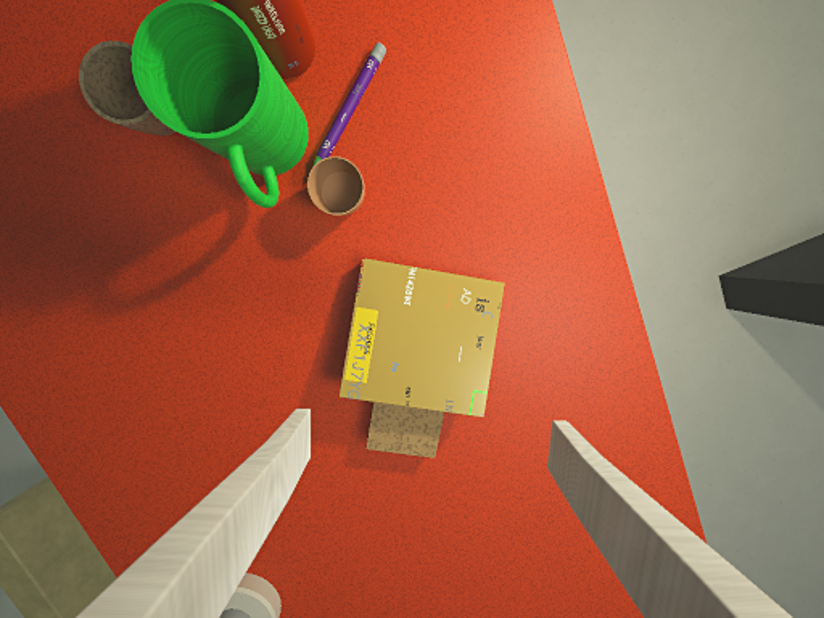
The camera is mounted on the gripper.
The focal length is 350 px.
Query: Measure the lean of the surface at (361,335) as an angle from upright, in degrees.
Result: 79
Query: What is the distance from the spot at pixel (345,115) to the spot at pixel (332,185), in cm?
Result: 6.1
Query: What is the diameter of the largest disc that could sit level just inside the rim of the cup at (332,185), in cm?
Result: 4.5
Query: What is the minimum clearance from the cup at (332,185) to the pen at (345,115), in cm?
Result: 0.7
